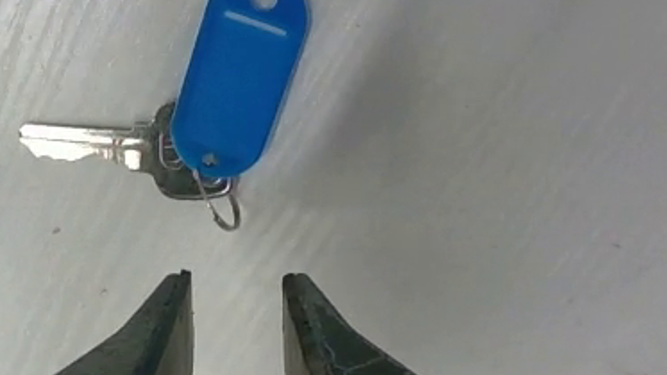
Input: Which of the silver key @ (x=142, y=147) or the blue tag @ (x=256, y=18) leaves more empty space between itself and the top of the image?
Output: The silver key
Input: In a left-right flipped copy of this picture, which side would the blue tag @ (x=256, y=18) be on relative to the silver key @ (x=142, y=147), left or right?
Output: Left
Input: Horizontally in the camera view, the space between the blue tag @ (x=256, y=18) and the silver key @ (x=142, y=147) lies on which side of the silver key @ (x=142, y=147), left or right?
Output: Right
